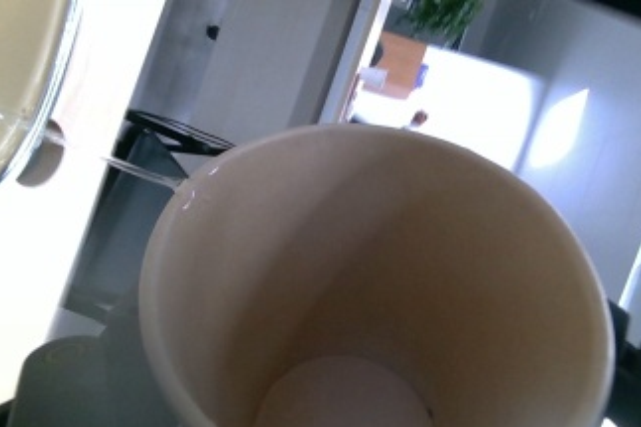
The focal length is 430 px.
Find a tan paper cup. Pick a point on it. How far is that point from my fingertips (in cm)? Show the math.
Where the fingertips would meet: at (339, 262), depth ≈ 11.2 cm
Tan paper cup: at (366, 235), depth ≈ 11.5 cm
Forward = object depth − fingertip depth = 11.5 − 11.2 = 0.3 cm
Right of the fingertips ≈ 0.8 cm
Down from the fingertips ≈ -0.7 cm
Straight-line distance = √(forward² + right² + down²) = √(0.3² + 0.8² + (-0.7)²) = 1.1 cm
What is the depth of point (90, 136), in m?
0.34
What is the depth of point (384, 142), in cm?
9.4
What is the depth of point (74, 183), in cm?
33.8
